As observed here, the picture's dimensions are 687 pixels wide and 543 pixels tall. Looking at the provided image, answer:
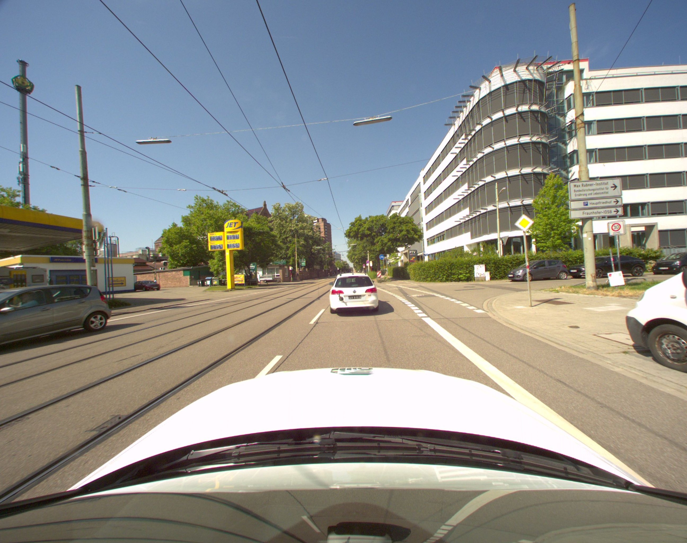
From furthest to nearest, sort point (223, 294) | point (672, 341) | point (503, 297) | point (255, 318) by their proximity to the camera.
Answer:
point (223, 294)
point (503, 297)
point (255, 318)
point (672, 341)

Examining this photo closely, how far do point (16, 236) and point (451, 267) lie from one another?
1213 inches

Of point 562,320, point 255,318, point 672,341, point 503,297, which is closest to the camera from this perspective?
point 672,341

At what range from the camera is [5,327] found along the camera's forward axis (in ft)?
21.5

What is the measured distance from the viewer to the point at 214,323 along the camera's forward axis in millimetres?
8738

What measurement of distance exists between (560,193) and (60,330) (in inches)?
728

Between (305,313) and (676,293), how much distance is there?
8790 mm

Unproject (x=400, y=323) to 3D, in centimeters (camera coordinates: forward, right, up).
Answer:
(736, 148, -152)

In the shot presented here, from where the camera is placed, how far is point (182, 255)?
152 ft

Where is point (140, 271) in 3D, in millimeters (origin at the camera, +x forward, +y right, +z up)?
(56558, -45689, -428)

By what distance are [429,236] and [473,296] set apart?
1582 inches

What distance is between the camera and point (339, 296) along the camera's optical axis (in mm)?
8086

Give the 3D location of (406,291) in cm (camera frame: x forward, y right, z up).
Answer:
(1689, 383, -139)

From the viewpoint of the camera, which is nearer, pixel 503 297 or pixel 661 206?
pixel 503 297

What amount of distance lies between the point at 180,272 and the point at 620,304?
173 ft

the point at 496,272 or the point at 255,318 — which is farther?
the point at 496,272

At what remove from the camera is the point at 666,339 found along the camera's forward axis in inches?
143

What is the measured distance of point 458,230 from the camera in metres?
35.9

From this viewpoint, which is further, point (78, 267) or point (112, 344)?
point (78, 267)

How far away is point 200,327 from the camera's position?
26.6ft

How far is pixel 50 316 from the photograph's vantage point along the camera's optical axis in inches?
285

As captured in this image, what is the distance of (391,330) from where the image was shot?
6.48 metres

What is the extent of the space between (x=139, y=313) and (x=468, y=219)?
33511 millimetres
